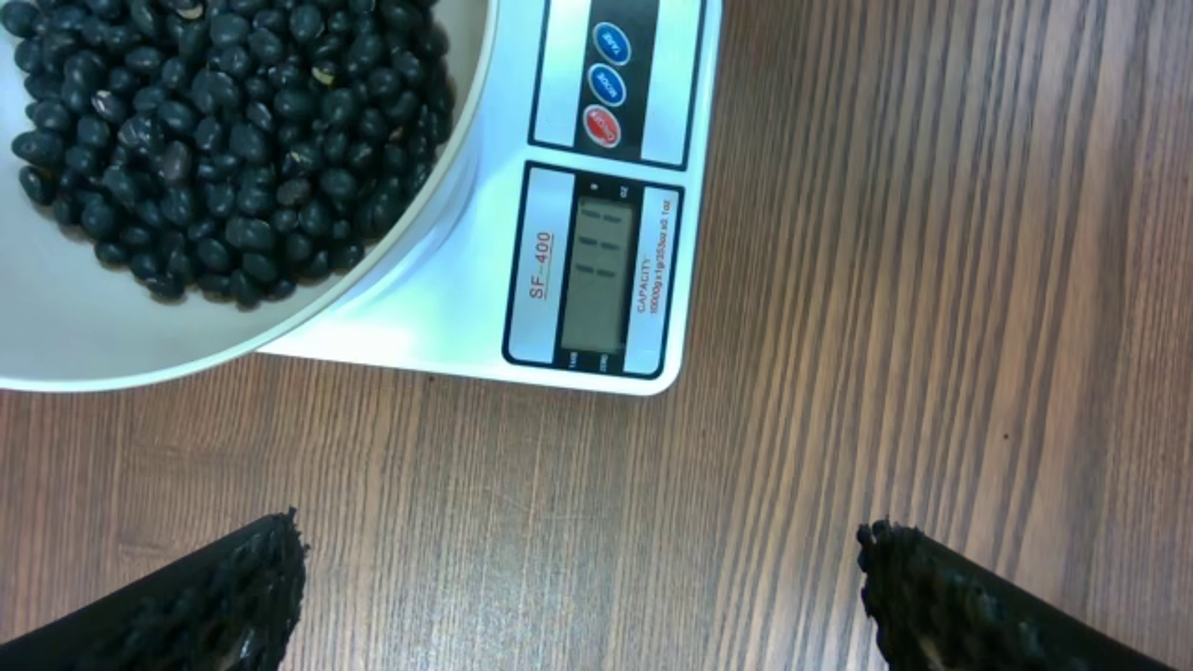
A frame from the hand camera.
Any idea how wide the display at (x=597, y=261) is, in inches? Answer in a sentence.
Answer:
The width of the display at (x=597, y=261) is 0.8 in.
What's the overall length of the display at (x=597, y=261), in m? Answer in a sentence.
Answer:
The length of the display at (x=597, y=261) is about 0.052 m.
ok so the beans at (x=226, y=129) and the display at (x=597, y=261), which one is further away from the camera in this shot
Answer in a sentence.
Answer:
In this photo, of the beans at (x=226, y=129) and the display at (x=597, y=261), the more distant one is the display.
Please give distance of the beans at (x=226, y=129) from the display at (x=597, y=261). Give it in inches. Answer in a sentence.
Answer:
In the real scene, the beans at (x=226, y=129) and the display at (x=597, y=261) are separated by 4.5 in, point to point.
